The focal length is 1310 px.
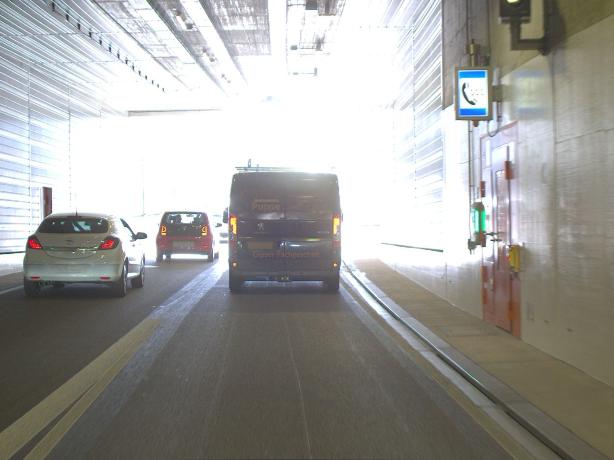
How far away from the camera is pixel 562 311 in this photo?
12923 millimetres

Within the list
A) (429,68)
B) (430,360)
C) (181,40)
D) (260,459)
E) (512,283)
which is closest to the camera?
(260,459)

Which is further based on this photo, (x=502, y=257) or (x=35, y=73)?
(x=35, y=73)

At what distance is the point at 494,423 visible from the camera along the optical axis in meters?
9.35

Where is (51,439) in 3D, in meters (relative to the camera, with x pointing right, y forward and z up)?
(-1.69, 8.67, -1.37)

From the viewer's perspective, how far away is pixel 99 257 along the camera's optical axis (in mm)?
20977

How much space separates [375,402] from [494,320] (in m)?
6.88

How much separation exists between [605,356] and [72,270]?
1137 cm

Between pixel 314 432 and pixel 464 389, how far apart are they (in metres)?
2.47

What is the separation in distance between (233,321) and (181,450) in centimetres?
931

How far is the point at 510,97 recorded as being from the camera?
50.7 ft

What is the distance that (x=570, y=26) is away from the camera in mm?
12416

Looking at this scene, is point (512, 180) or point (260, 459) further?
point (512, 180)

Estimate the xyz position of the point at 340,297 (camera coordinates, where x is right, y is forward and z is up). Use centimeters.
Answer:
(56, 2211, -113)

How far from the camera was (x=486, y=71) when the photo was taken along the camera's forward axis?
15440 mm

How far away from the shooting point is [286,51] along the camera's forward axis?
2914cm

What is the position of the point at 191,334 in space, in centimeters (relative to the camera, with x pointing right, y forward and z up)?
(-137, 1560, -124)

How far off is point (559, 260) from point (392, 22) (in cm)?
1282

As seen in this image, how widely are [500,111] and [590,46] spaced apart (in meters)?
3.80

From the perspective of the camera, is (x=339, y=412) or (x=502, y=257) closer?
(x=339, y=412)

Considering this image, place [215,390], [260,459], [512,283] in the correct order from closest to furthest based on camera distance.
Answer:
[260,459] → [215,390] → [512,283]

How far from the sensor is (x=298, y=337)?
50.1ft

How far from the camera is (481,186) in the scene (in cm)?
1804
